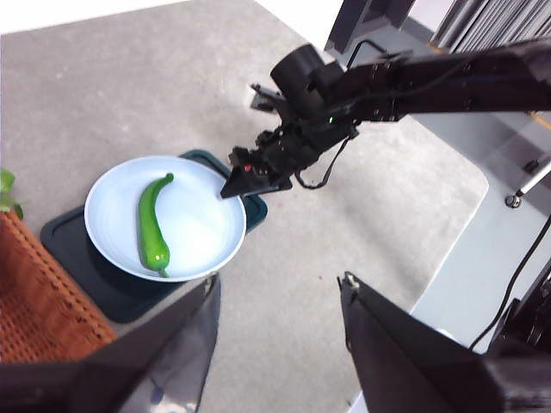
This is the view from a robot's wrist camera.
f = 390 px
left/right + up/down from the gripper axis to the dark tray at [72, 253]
Shift 0.249 metres left and 0.144 metres down.

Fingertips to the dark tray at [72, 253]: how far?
My estimate: 0.418 metres.

